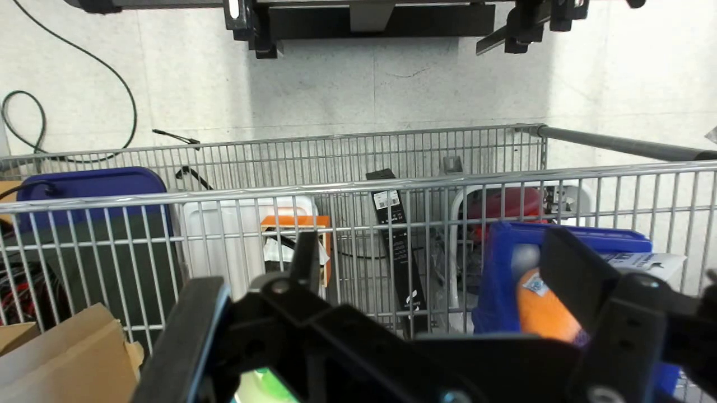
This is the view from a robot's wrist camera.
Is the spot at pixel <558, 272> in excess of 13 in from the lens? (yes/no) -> No.
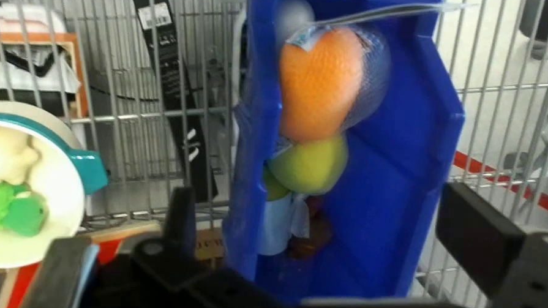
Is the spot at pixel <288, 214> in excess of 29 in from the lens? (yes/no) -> No.
